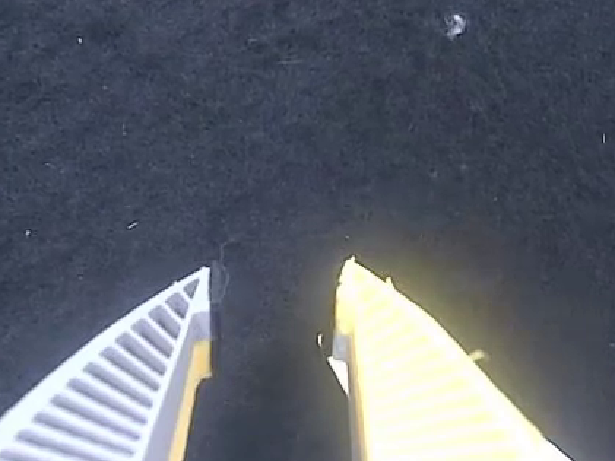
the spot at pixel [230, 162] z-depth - 19.4 centimetres
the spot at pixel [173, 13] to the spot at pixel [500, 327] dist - 14.0 centimetres
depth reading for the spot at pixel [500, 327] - 21.0 centimetres
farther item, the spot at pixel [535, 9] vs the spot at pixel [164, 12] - the spot at pixel [535, 9]
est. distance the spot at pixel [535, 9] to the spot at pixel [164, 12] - 13.6 centimetres
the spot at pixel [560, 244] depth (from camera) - 22.4 centimetres
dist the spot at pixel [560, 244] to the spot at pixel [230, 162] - 11.3 centimetres
